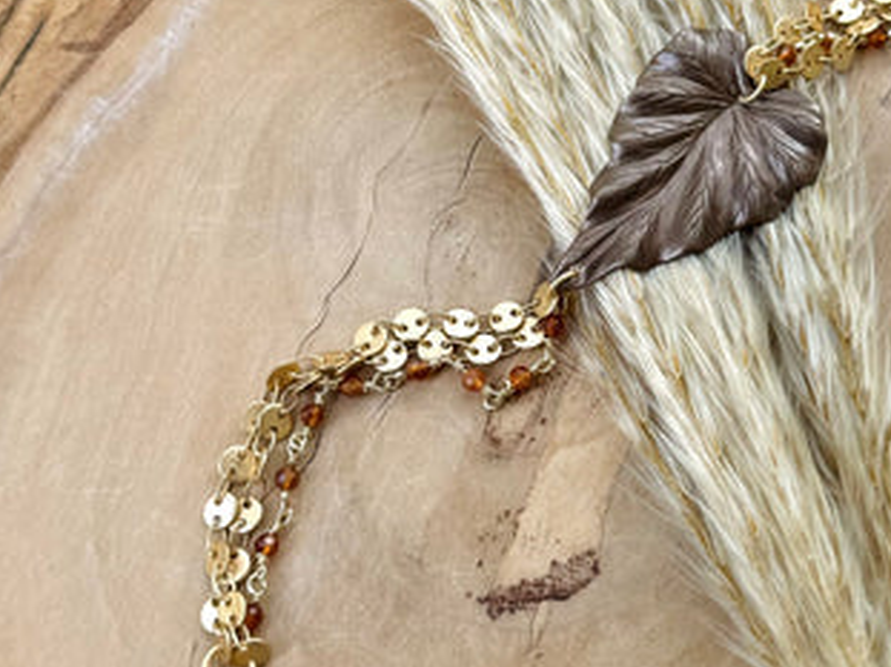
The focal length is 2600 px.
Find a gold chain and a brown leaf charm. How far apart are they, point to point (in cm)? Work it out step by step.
Gold chain: pixel (485, 376), depth ≈ 28.6 cm
Brown leaf charm: pixel (694, 158), depth ≈ 28.4 cm
Gap across the image ≈ 3.3 cm
Depth gap = 28.6 - 28.4 = 0.2 cm
Total distance = sqrt(gap across the image^2 + depth gap^2) = sqrt(3.3^2 + 0.2^2) = 3.3 cm
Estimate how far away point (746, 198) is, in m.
0.282
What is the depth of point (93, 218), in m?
0.293
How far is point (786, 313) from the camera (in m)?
0.279
